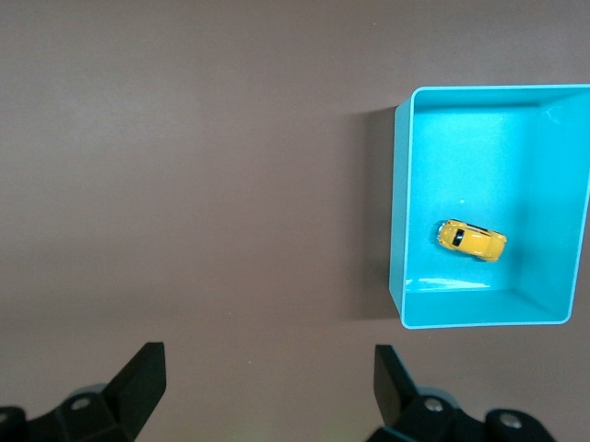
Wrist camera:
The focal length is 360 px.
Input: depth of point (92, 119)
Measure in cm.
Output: About 53.0cm from the camera.
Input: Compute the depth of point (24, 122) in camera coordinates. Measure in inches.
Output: That's 20.8in.
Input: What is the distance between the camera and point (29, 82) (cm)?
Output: About 51.8cm from the camera.
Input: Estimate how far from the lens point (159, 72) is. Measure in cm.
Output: Depth: 51.8cm.
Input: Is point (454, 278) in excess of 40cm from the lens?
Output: yes
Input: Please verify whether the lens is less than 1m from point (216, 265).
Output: yes
